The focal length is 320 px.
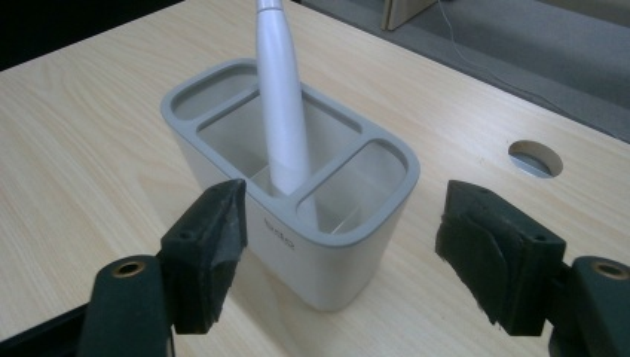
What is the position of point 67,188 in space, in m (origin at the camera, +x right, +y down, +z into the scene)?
(-0.221, 0.009, 0.287)

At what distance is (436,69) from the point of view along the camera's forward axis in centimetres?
39.5

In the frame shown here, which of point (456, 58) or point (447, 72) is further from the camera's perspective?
point (456, 58)

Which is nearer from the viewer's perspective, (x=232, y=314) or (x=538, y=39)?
(x=232, y=314)

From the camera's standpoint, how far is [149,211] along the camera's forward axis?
27.3 centimetres

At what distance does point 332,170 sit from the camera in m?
0.158

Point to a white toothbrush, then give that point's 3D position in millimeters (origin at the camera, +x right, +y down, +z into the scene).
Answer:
(280,97), at (-19, -45, 182)

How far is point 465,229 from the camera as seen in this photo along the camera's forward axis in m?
0.086

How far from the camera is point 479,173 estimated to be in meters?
0.298

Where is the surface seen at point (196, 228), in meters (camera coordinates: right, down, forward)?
(-0.025, 0.011, 0.070)

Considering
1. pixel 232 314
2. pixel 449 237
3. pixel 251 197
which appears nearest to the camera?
pixel 449 237

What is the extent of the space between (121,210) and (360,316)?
8.40 inches

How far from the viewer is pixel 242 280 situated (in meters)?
0.238

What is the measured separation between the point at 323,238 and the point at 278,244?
0.043 m

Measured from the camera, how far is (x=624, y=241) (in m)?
0.258

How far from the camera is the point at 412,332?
0.217 metres

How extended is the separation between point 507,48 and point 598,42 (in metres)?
0.414

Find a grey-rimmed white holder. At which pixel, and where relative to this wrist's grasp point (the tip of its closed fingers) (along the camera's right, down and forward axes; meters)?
[327, 261], offset (-0.003, 0.031, 0.034)

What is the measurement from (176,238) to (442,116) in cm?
33.2
